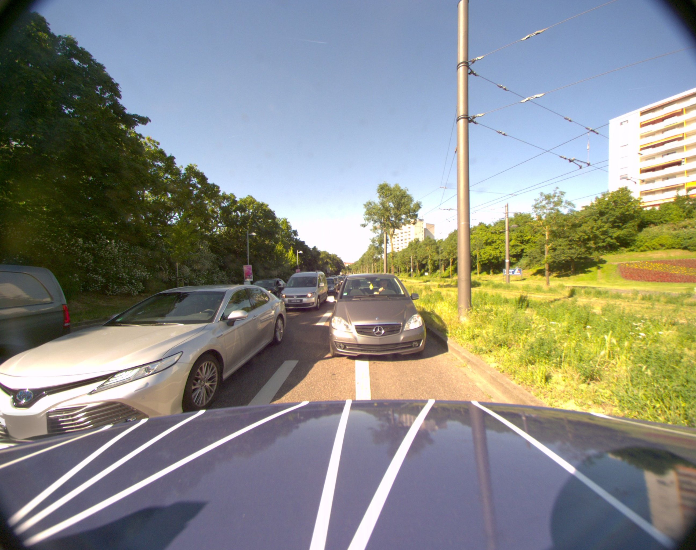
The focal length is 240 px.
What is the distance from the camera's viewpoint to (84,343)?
120 inches

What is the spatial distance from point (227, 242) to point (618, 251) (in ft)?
181

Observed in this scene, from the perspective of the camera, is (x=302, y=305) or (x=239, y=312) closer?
(x=239, y=312)

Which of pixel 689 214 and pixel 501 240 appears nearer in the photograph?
pixel 689 214

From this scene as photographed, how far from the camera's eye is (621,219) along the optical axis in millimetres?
34807

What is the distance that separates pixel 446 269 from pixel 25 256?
79.0 metres

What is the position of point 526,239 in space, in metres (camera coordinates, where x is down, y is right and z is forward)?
(-7.22, 33.02, 45.69)

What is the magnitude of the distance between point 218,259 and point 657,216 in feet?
202

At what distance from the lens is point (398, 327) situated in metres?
4.22

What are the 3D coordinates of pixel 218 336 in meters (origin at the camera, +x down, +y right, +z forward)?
(0.81, -1.79, 3.35)

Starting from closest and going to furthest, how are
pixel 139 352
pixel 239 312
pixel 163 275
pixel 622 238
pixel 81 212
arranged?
pixel 139 352 < pixel 239 312 < pixel 81 212 < pixel 163 275 < pixel 622 238

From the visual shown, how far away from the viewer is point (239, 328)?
141 inches

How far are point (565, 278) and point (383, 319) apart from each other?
139 ft

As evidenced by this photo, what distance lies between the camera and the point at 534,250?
1432 inches

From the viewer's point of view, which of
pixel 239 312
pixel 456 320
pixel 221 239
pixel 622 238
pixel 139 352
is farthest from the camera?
pixel 622 238

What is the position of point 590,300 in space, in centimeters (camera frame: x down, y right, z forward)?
(121, 1292, 1311)

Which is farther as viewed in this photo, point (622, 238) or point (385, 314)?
point (622, 238)

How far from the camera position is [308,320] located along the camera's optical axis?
9415 mm

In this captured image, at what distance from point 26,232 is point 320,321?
15.9m

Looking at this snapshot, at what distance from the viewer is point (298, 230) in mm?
58524

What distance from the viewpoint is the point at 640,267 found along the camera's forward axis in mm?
30630

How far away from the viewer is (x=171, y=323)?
447 centimetres

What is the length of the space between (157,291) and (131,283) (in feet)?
6.93
